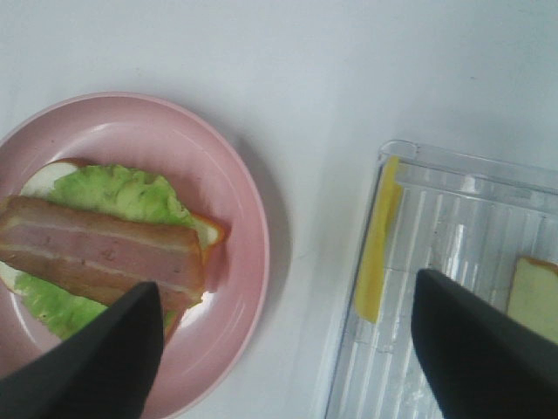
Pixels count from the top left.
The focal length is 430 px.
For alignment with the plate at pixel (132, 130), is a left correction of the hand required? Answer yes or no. yes
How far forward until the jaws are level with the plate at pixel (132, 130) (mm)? 186 mm
